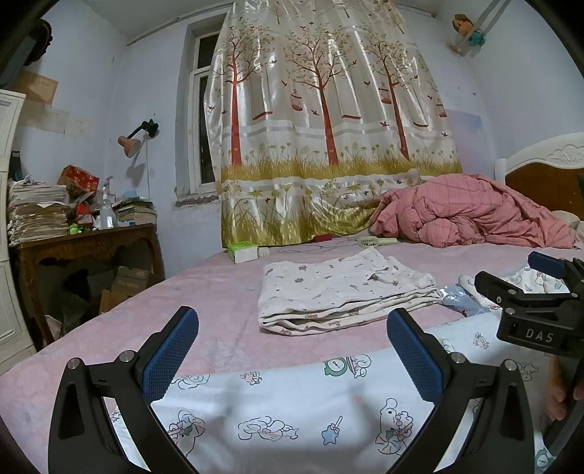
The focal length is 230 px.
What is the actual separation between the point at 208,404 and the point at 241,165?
1028 mm

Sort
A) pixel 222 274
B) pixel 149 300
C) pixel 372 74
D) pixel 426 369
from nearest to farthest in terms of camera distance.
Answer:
pixel 426 369 < pixel 149 300 < pixel 222 274 < pixel 372 74

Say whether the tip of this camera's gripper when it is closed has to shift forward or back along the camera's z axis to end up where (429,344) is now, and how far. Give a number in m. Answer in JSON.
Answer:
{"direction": "back", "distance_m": 0.062}

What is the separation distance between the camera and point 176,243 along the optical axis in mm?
1212

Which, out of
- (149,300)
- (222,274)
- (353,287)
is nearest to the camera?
(353,287)

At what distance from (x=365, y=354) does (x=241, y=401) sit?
5.23 inches

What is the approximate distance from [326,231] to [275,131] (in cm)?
56.3

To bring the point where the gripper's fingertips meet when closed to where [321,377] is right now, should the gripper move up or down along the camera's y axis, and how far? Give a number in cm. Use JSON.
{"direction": "down", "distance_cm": 9.0}

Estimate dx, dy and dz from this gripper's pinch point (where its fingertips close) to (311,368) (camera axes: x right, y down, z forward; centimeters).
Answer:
(2.0, 8.7, 6.4)

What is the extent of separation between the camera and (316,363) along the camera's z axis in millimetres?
203

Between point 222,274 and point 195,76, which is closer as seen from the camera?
point 222,274

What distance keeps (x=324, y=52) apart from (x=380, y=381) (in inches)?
62.85

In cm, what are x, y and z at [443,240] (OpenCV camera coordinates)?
(59.5, -1.1, 72.9)

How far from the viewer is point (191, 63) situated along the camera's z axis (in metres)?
1.19

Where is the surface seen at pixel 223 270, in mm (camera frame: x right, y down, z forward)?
(-232, 91, 740)

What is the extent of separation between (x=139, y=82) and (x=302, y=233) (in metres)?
1.70

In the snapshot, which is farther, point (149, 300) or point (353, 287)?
point (149, 300)

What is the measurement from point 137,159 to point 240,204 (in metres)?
0.89

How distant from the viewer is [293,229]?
1046mm

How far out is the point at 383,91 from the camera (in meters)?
0.94

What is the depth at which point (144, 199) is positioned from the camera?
1.12 m

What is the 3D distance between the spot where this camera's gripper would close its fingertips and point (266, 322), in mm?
194

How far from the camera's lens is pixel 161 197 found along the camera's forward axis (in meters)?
1.19

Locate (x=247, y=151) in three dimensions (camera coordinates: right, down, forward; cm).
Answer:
(-21.0, -44.7, 101.3)

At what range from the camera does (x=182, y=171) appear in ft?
4.06

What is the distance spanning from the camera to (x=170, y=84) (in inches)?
42.95
